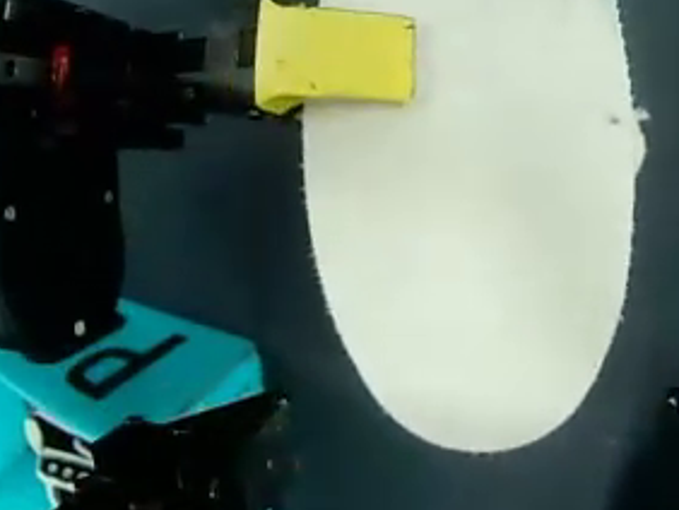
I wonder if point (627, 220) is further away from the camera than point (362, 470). no
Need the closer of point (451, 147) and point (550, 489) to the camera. point (451, 147)
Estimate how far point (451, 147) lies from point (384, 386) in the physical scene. around 6 centimeters
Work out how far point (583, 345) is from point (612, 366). around 22 centimeters
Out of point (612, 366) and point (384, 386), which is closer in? point (384, 386)
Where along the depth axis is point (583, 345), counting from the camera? around 11 centimeters
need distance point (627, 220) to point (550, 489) around 31 centimeters
